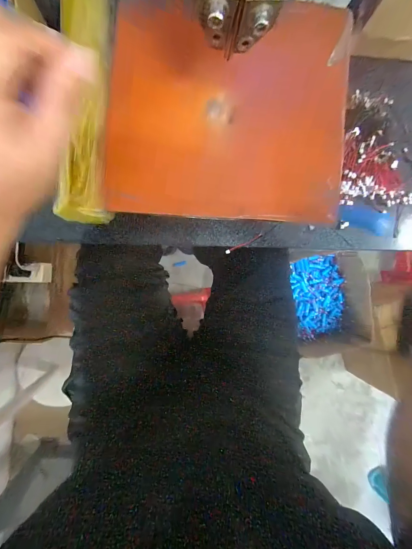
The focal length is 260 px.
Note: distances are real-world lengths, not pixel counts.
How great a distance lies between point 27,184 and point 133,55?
0.497 feet

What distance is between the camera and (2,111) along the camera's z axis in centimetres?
13.3

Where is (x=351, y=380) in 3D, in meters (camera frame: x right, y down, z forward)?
(0.620, 0.450, 1.089)

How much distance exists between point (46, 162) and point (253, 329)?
0.45 m

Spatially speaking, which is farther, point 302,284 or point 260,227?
point 302,284

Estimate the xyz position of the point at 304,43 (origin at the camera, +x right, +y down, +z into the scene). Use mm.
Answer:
(93, -219, 242)

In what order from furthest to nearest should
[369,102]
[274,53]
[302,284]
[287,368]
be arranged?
[302,284], [287,368], [369,102], [274,53]

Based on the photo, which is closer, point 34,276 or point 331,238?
point 331,238

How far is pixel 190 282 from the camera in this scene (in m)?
1.06

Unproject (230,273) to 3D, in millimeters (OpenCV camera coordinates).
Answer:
(53, -1, 540)

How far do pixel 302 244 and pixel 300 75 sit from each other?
20.0 centimetres

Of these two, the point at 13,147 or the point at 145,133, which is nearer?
the point at 13,147

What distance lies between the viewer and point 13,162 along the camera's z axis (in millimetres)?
152

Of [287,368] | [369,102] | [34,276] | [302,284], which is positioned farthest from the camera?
[302,284]

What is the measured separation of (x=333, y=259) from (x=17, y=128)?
0.99 meters

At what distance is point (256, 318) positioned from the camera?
20.53 inches

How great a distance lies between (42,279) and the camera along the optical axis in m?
0.73

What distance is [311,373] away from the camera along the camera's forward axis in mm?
1163

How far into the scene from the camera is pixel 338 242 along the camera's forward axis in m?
0.37

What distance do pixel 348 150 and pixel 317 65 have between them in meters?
0.14

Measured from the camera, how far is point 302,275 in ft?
2.91

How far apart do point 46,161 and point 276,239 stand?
28.5cm

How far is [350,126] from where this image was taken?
343mm
